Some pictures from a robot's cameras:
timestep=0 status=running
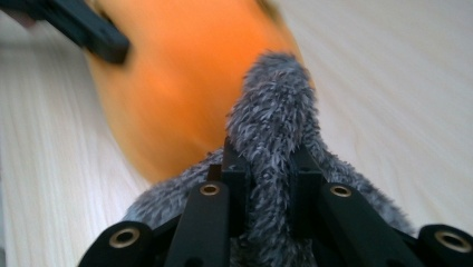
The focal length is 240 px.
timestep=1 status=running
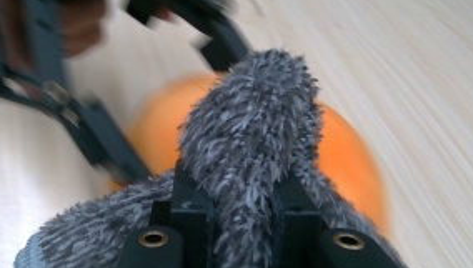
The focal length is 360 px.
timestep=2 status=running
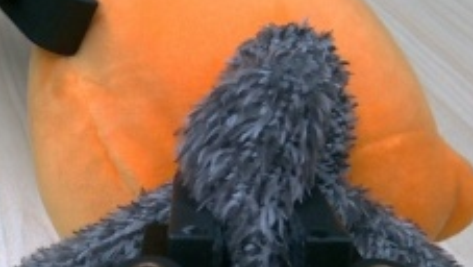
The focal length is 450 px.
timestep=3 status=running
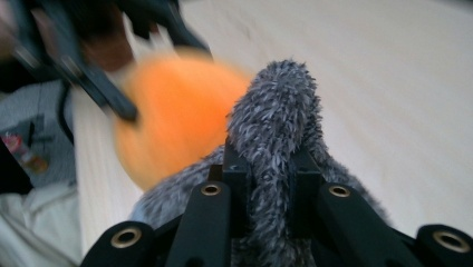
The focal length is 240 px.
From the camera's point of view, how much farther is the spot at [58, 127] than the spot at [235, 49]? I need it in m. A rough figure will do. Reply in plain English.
Estimated 0.91 m.
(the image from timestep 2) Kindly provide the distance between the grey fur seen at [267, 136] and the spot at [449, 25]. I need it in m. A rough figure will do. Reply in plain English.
Close to 0.27 m.
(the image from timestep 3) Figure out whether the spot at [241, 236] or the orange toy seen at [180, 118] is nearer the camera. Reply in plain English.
The spot at [241, 236], I think.
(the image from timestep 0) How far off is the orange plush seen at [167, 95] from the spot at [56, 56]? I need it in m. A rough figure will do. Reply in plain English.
About 0.20 m apart.
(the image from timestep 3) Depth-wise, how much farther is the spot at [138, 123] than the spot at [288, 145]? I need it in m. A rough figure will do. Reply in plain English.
About 0.06 m.
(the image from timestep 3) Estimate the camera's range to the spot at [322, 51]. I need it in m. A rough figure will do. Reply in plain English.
0.33 m, roughly.
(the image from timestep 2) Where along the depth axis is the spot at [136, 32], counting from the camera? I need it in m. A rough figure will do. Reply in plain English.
0.14 m from the camera.
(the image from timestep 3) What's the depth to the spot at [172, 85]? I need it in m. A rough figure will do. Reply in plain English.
Estimated at 0.13 m.
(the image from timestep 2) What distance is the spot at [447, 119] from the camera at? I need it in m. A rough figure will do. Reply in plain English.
It's about 0.25 m away.
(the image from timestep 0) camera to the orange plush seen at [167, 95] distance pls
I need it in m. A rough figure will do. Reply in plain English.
About 0.13 m.
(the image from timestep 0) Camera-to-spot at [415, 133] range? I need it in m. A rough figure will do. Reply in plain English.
It's roughly 0.20 m from the lens.
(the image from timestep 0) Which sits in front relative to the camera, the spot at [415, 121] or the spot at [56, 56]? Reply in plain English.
the spot at [415, 121]
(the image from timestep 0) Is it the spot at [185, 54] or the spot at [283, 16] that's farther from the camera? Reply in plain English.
The spot at [283, 16] is the more distant one.
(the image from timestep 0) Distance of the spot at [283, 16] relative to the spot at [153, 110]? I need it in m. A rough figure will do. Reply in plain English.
Estimated: 0.24 m.
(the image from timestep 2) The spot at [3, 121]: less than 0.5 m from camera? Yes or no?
Yes
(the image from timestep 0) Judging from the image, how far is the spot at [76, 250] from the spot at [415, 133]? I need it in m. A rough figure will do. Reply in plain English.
Around 0.27 m, point to point.
